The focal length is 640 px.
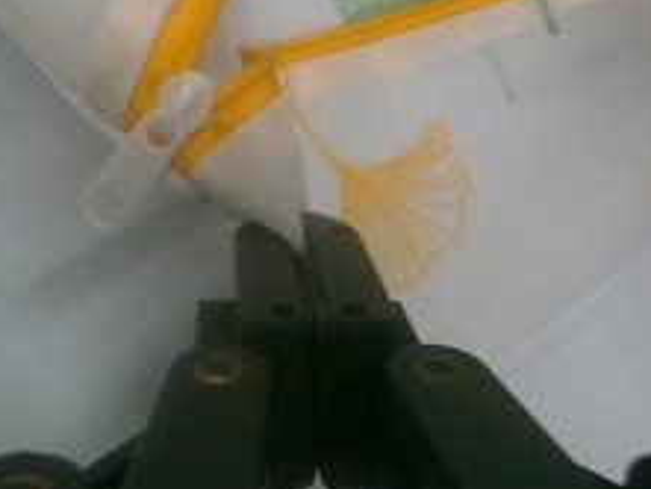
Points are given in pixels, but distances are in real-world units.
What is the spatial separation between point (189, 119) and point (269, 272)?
0.083 feet

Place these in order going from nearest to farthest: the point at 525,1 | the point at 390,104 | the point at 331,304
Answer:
1. the point at 331,304
2. the point at 390,104
3. the point at 525,1

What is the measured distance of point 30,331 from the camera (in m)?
0.114

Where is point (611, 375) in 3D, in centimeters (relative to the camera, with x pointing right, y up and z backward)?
(7.7, -3.6, -18.9)

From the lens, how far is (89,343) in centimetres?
12.0

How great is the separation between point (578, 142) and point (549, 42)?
2.9 centimetres

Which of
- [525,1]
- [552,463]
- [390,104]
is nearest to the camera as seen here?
[552,463]

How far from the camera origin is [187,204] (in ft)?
0.387

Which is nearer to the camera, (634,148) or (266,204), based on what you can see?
(266,204)

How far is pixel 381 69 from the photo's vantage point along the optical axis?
158 mm

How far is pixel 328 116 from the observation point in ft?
0.492

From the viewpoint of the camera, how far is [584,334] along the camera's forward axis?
185mm

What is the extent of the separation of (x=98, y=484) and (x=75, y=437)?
64 millimetres

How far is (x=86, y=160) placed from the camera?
11.9cm

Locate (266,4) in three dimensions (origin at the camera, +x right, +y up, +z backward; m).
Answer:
(-0.014, 0.055, -0.144)

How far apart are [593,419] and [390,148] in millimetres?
93

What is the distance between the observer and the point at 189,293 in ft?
0.425

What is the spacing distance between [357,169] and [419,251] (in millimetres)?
26

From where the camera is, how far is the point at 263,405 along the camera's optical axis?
67 mm

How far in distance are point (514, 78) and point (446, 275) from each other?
58 millimetres

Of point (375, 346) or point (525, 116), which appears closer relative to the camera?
point (375, 346)

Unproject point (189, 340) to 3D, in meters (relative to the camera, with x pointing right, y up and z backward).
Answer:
(-0.028, -0.020, -0.130)

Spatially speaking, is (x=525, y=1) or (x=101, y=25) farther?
(x=525, y=1)
